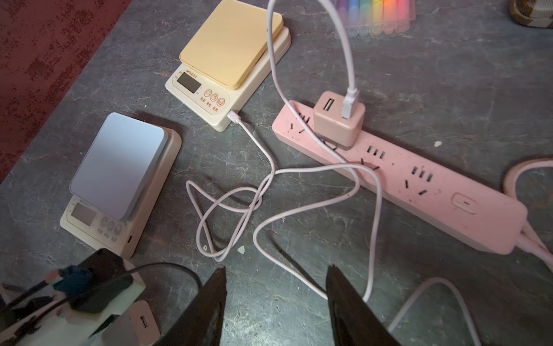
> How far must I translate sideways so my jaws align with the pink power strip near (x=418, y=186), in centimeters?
Right: 13.0 cm.
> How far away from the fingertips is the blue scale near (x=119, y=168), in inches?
~10.9 in.
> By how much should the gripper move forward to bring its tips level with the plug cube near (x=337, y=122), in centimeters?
~10.2 cm.
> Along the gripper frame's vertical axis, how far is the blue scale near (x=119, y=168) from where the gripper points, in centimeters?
Down: 3.0 cm.
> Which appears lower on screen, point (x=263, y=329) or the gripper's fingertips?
Point (x=263, y=329).
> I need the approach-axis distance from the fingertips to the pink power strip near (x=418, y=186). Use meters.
~0.089 m.
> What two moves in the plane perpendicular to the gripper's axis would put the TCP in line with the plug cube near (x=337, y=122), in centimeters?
Right: 5.4 cm, then up: 4.8 cm.
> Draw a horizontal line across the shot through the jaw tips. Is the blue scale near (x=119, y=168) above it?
Yes.
